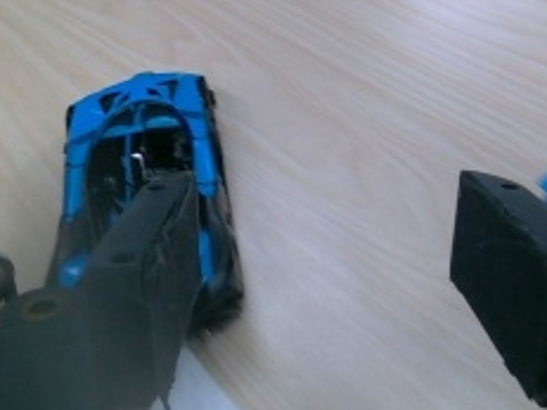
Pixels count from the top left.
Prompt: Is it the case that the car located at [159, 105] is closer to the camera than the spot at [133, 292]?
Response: No.

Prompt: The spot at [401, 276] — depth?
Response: I'd estimate 188 millimeters.

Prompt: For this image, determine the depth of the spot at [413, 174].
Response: Its depth is about 214 millimeters.

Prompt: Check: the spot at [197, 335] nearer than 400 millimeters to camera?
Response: Yes.

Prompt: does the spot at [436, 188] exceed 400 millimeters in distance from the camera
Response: No.

